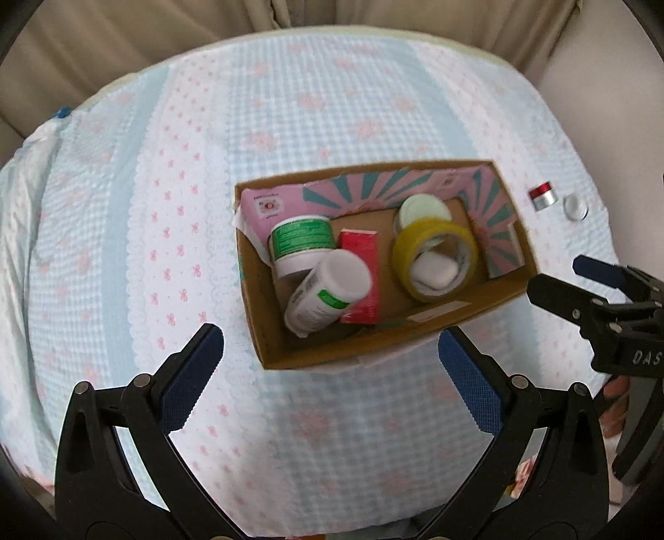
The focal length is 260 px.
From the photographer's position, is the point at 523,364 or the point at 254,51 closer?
the point at 523,364

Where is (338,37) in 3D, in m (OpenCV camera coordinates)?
(0.014, -0.512, 0.438)

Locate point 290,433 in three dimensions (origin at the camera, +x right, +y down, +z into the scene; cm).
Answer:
(-4.7, 20.0, 23.7)

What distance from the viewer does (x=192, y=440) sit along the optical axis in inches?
8.61

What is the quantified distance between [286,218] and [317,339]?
0.14 m

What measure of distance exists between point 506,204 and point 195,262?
1.280ft

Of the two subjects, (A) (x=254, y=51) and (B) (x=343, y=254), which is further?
(A) (x=254, y=51)

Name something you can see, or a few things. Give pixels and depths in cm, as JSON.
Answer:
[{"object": "blue-pink checked cloth", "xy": [315, 104], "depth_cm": 36.8}]

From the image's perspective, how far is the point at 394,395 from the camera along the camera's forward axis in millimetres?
257

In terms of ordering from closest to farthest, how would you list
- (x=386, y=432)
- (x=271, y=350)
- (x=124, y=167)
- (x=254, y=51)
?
(x=271, y=350) < (x=386, y=432) < (x=124, y=167) < (x=254, y=51)

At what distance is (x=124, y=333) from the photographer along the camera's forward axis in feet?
0.80

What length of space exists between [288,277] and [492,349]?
10.94 inches

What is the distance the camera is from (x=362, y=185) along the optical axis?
25.9 centimetres

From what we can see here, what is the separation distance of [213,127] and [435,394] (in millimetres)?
495

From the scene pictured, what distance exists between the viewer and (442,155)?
35.9 centimetres

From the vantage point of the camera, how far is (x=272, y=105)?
362mm

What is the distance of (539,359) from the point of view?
27.3 cm

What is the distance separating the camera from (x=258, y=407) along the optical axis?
0.24m
